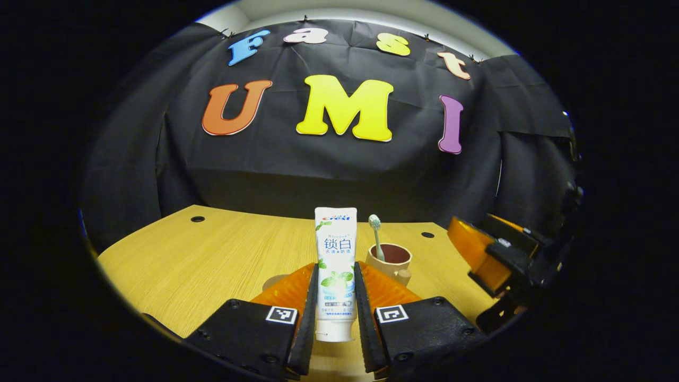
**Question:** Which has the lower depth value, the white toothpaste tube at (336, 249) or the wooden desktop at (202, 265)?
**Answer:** The white toothpaste tube

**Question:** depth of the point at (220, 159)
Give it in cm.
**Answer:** 51.1 cm

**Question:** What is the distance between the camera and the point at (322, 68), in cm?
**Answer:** 51.3 cm

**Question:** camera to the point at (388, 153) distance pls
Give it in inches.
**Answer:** 23.9 in

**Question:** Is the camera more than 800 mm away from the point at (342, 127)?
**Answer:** No

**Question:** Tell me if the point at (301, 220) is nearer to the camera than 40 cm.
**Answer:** No

